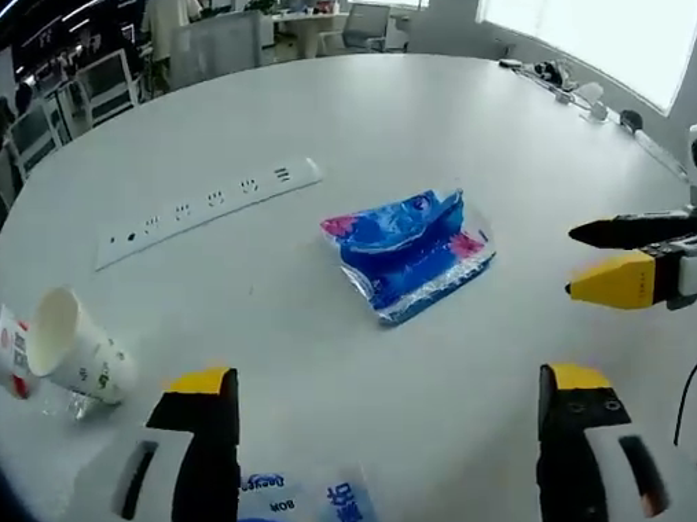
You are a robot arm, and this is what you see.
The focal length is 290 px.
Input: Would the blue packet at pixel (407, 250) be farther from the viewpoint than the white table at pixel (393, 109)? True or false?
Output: False.
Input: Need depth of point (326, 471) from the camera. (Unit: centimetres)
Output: 14.6 cm.
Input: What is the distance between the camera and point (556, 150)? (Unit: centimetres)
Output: 41.3 cm.
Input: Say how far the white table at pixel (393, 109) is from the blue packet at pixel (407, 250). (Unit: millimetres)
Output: 346 mm.
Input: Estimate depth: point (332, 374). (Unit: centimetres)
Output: 18.8 cm.
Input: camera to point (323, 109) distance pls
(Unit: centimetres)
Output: 44.9 cm.
